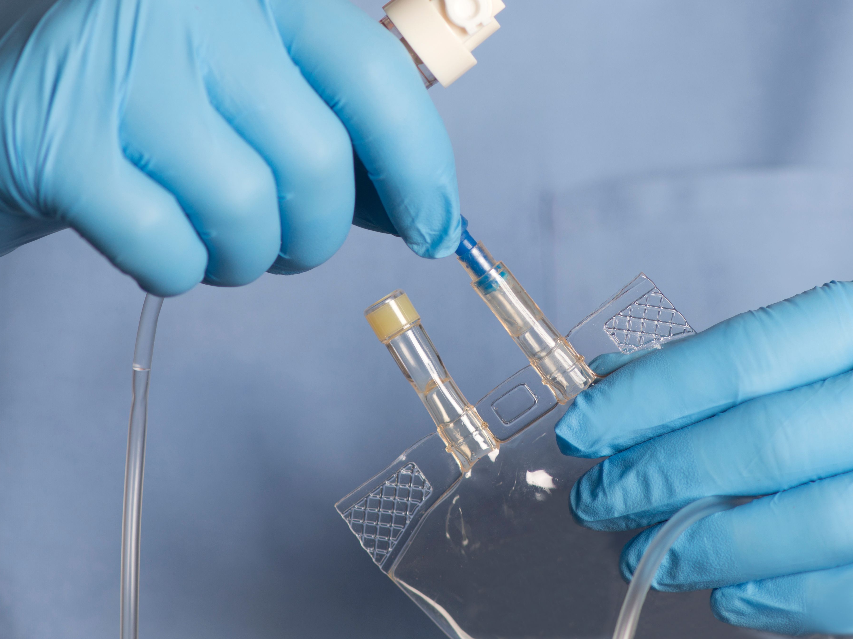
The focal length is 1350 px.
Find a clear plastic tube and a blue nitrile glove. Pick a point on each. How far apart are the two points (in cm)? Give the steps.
Clear plastic tube: pixel (525, 321), depth ~ 32.8 cm
Blue nitrile glove: pixel (72, 136), depth ~ 29.6 cm
Difference across the image ~ 11.0 cm
Depth difference = 32.8 - 29.6 = 3.2 cm
Distance = sqrt(difference across the image**2 + depth difference**2) = sqrt(11.0**2 + 3.2**2) = 11.5 cm
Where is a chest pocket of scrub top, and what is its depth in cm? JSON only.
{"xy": [737, 234], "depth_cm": 43.3}
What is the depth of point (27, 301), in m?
0.408
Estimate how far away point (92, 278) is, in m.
0.411
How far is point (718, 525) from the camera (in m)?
0.314
